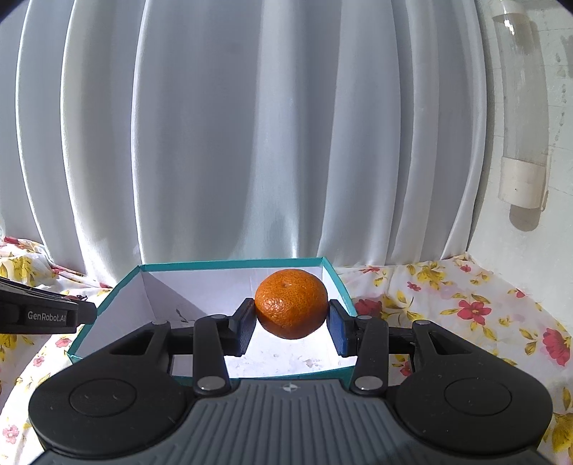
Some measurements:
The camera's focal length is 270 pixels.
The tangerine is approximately 1.4 inches in width.
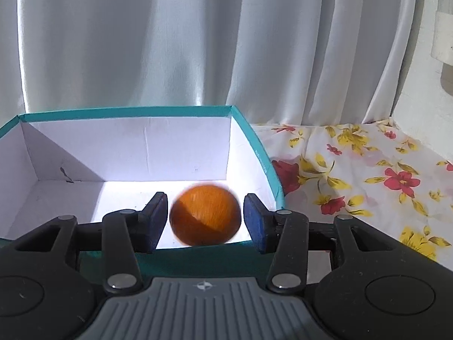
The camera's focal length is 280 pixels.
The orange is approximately 1.3 inches in width.
